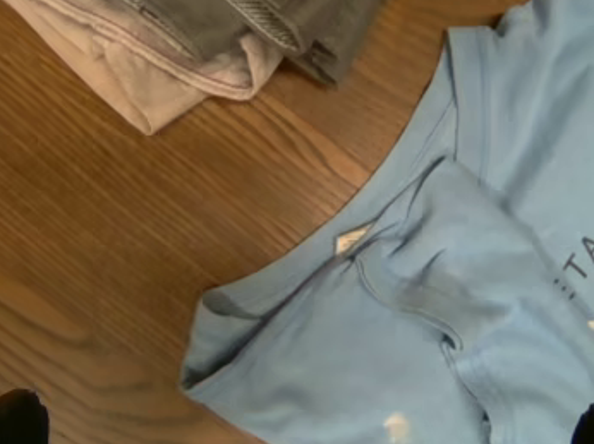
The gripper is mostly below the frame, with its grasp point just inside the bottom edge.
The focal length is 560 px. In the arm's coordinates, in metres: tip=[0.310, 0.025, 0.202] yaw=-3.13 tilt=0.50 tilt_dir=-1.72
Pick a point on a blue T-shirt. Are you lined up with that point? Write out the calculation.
Blue T-shirt: at (589, 249)
Where the gripper would land: (279, 302)
Offset right in the picture ≈ 0.174 m
Offset up in the picture ≈ 0.031 m
Picture right, in the arm's axes = (cos(yaw), sin(yaw)) = (cos(-3.13), sin(-3.13)) = (-1.000, -0.012)
Picture up, in the arm's axes = (-sin(yaw), cos(yaw)) = (0.012, -1.000)
Move = offset right * picture right + offset up * picture up = 0.174 * (-1.000, -0.012) + 0.031 * (0.012, -1.000) = (-0.174, -0.033) m
New position = tip + move = (0.310, 0.025) + (-0.174, -0.033) = (0.136, -0.008) m
Distance to move = sqrt((-0.174)^2 + (-0.033)^2) = 0.177 m
Lined up (within 0.02 m)? 0.177 >= 0.02, so no
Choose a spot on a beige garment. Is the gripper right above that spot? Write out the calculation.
Beige garment: at (127, 60)
Where the gripper would land: (279, 302)
Offset right in the picture ≈ -0.078 m
Offset up in the picture ≈ 0.122 m
Picture right, in the arm's axes = (cos(yaw), sin(yaw)) = (cos(-3.13), sin(-3.13)) = (-1.000, -0.012)
Picture up, in the arm's axes = (-sin(yaw), cos(yaw)) = (0.012, -1.000)
Move = offset right * picture right + offset up * picture up = -0.078 * (-1.000, -0.012) + 0.122 * (0.012, -1.000) = (0.079, -0.121) m
New position = tip + move = (0.310, 0.025) + (0.079, -0.121) = (0.389, -0.096) m
Distance to move = sqrt(0.079^2 + (-0.121)^2) = 0.145 m
Lined up (within 0.02 m)? 0.145 >= 0.02, so no
